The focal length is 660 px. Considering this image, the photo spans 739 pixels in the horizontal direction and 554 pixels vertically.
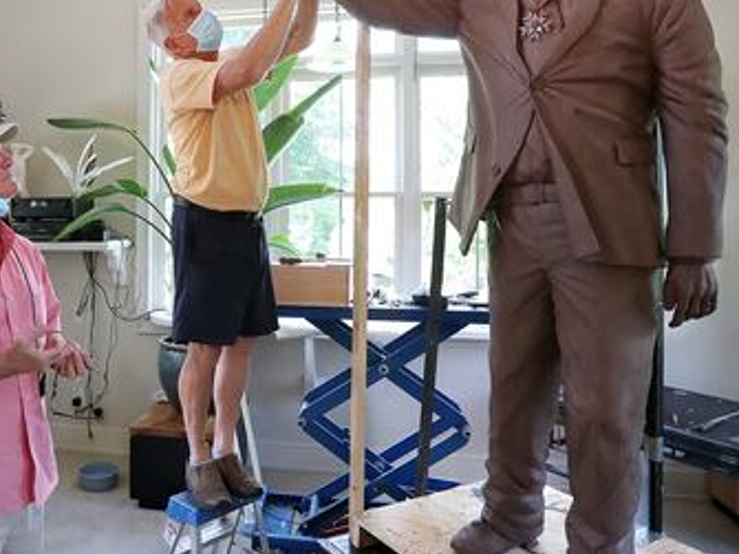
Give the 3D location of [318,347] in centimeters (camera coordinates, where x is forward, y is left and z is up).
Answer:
(373, 30, -39)

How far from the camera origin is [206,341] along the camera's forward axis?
1.72 meters

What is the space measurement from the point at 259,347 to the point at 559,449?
62.3 inches

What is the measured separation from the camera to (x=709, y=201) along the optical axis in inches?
49.6

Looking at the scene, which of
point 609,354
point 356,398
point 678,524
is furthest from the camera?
point 678,524

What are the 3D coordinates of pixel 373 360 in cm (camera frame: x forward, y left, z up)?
(279, 0, -34)

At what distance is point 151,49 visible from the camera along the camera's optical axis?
3.58m

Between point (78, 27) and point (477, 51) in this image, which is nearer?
point (477, 51)

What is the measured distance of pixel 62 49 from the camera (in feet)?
12.1

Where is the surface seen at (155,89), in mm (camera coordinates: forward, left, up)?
(3666, 1266, 1112)

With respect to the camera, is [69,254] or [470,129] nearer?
[470,129]

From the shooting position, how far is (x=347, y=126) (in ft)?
12.5

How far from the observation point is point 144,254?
3.74 metres

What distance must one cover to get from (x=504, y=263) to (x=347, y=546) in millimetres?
825

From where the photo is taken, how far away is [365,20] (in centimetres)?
140

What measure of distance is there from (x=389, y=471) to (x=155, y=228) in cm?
168

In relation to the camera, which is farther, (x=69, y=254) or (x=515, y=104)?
(x=69, y=254)

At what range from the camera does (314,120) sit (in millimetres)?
3787

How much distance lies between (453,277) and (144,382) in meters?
1.91

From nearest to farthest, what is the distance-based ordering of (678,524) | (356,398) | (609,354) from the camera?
(609,354), (356,398), (678,524)

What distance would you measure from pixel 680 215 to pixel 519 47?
0.42m

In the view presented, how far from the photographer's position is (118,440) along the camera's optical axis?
3834 mm

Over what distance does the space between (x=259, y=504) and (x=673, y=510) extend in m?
2.33
